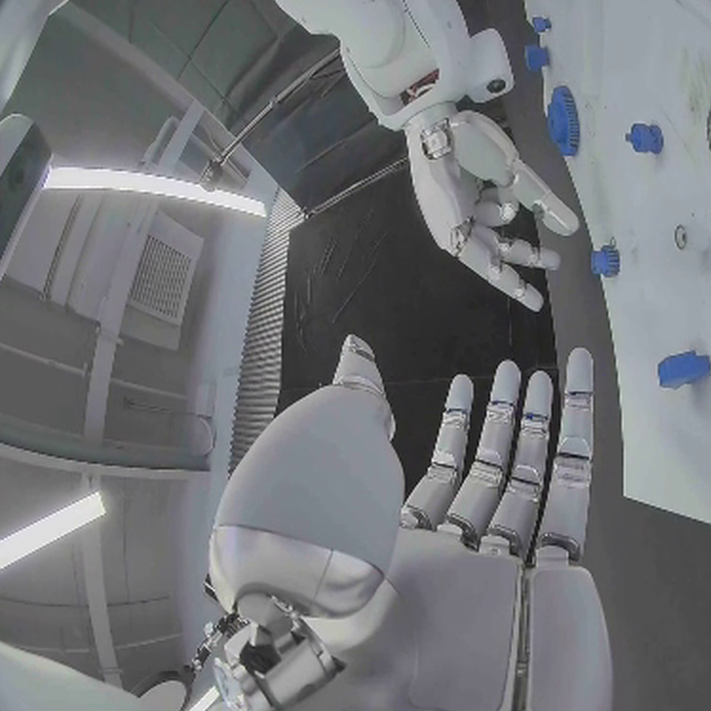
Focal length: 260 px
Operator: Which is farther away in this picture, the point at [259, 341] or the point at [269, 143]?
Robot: the point at [259, 341]
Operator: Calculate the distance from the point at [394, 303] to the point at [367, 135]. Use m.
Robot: 0.72 meters
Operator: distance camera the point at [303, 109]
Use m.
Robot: 1.04 meters
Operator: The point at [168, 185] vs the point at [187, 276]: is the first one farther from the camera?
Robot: no
